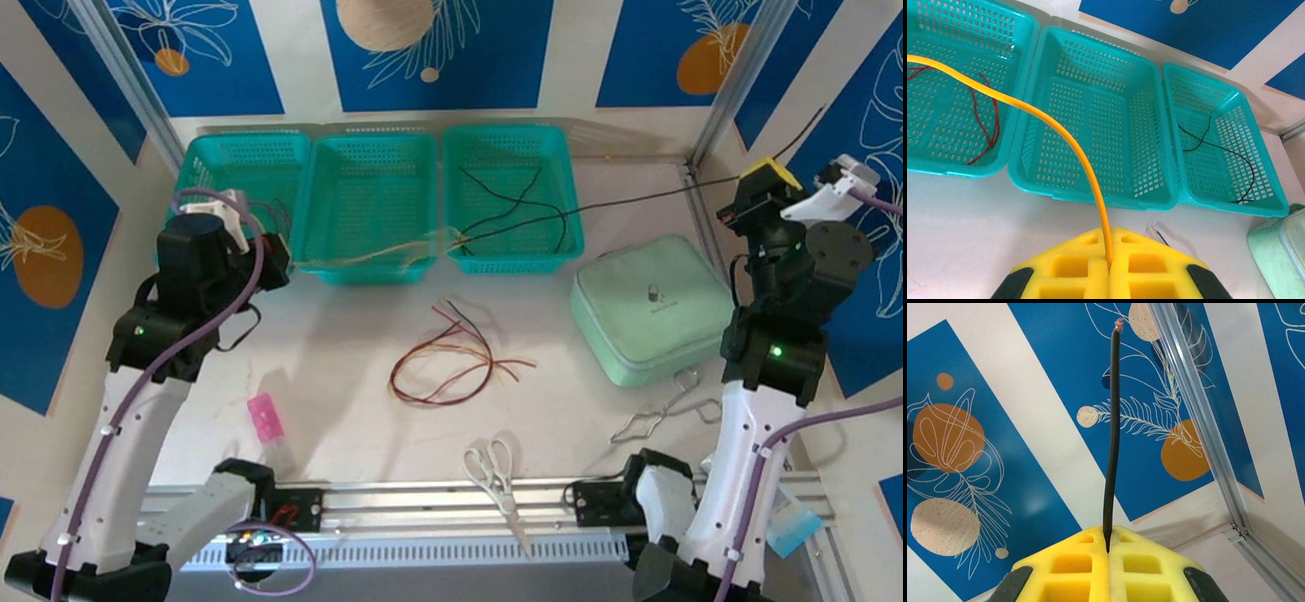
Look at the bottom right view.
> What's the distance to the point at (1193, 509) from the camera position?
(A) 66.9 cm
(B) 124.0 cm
A
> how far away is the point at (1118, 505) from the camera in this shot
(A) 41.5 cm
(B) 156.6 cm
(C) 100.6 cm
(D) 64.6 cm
D
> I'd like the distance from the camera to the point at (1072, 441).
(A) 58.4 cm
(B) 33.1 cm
A
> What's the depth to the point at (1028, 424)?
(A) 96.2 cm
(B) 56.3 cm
B
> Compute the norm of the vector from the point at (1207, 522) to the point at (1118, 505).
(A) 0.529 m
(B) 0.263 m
B
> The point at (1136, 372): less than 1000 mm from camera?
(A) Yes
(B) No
A
